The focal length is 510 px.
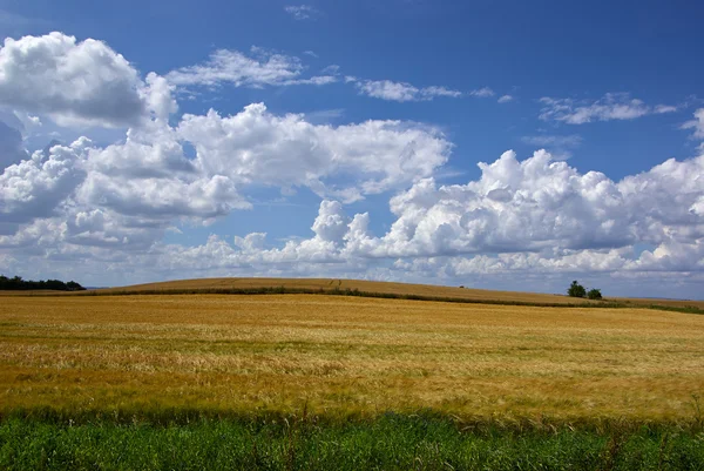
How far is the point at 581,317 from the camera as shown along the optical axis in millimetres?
50125

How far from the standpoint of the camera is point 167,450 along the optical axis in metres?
7.89

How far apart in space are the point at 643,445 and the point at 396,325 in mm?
24291

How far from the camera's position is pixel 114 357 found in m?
17.0

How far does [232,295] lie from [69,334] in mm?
40660

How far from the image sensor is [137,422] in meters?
10.2

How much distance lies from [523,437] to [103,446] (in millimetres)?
7787

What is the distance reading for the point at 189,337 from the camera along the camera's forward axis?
24.0 m

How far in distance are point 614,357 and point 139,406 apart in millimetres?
19763

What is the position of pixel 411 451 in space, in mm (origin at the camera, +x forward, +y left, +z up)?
(8336, -972, -3541)

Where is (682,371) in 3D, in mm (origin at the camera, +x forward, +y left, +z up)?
(18516, -12032, -4958)

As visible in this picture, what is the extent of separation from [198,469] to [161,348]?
13785 millimetres

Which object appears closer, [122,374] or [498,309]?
[122,374]

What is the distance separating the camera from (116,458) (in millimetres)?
7688

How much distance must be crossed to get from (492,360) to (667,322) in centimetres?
3627

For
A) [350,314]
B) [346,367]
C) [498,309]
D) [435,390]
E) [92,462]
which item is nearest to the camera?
[92,462]

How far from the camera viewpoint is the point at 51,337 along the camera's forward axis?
2259 centimetres

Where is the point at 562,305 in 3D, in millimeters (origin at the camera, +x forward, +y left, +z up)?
(75438, -31258, -10448)

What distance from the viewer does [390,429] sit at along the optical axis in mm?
9547

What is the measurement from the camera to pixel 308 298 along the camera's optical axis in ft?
196

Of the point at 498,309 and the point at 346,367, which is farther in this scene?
the point at 498,309

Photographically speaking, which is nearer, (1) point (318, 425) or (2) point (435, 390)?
(1) point (318, 425)

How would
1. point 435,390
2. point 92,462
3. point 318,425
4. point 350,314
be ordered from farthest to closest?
point 350,314 > point 435,390 > point 318,425 > point 92,462
